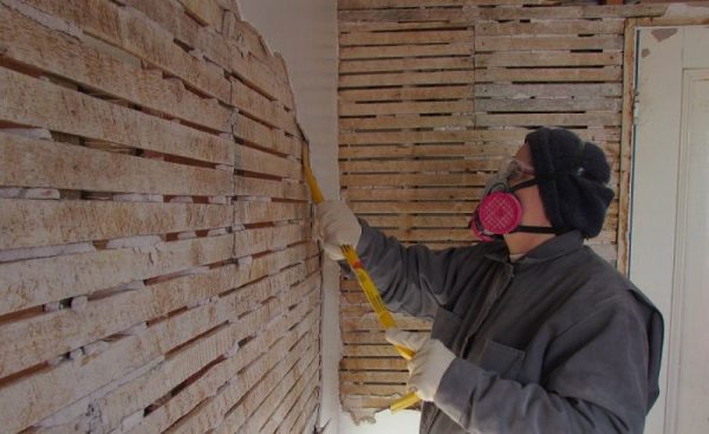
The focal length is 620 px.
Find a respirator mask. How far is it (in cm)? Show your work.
Position in the image: (503, 203)
Opposite edges: (490, 240), (520, 161)
Span in pixels = sqrt((520 - 490)**2 + (240 - 161)**2) = 85 px
Actual span ~ 20.3 cm
Depth = focal length * actual span / span in pixels = 620 * 20.3 / 85 = 148.1 cm
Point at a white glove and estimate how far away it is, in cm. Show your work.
Position in the image: (423, 361)
Opposite edges: (408, 331), (437, 389)
Span in pixels = sqrt((437 - 408)**2 + (389 - 331)**2) = 65 px
Actual span ~ 14.4 cm
Depth = focal length * actual span / span in pixels = 620 * 14.4 / 65 = 137.4 cm
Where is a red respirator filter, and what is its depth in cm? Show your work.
Position in the image: (496, 215)
Opposite edges: (474, 232), (518, 200)
Span in pixels = sqrt((518 - 474)**2 + (232 - 200)**2) = 54 px
Actual span ~ 12.9 cm
Depth = focal length * actual span / span in pixels = 620 * 12.9 / 54 = 148.1 cm
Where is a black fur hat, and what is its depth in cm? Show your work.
Position in the image: (571, 180)
Opposite edges: (548, 128), (594, 235)
Span in pixels = sqrt((594 - 548)**2 + (235 - 128)**2) = 116 px
Actual span ~ 27.0 cm
Depth = focal length * actual span / span in pixels = 620 * 27.0 / 116 = 144.3 cm
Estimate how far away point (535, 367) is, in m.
1.326
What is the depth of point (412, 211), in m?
2.132
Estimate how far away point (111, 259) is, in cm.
87.1
